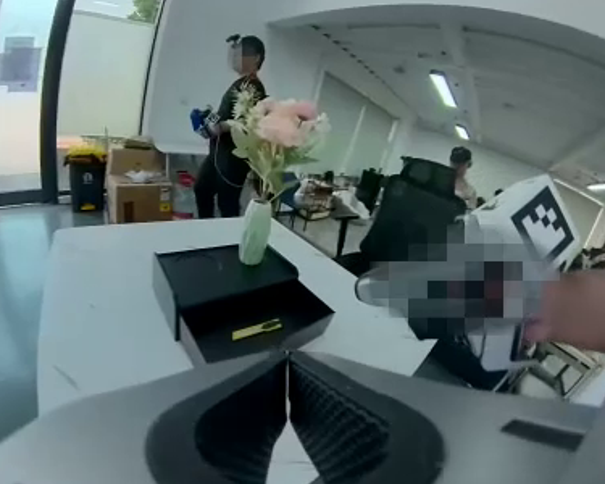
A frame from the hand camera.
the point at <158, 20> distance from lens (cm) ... 174.3
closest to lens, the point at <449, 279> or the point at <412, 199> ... point at <449, 279>
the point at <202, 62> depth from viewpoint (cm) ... 212.6
